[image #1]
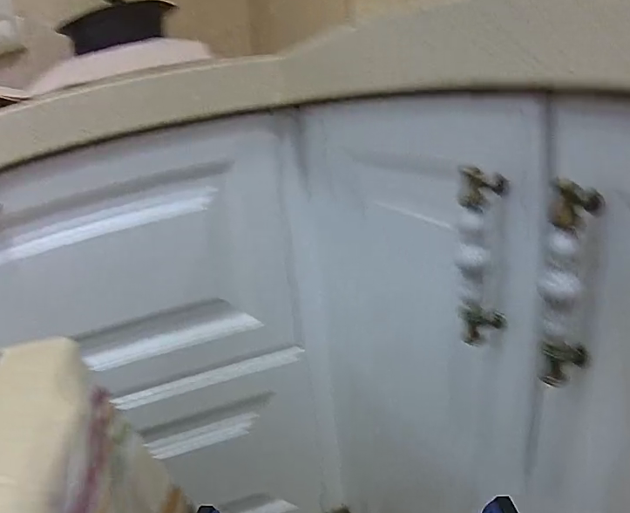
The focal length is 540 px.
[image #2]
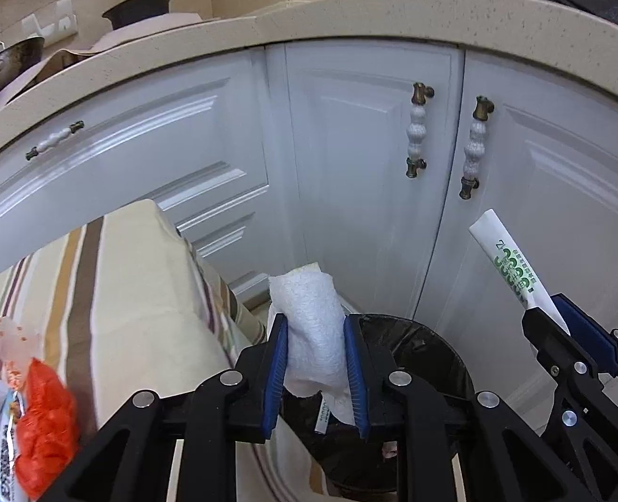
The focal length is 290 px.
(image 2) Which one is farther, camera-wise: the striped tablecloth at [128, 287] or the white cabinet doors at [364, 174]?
The white cabinet doors
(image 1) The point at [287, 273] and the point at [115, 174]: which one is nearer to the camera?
The point at [115, 174]
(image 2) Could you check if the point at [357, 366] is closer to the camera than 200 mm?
Yes
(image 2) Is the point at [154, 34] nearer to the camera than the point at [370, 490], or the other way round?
The point at [370, 490]
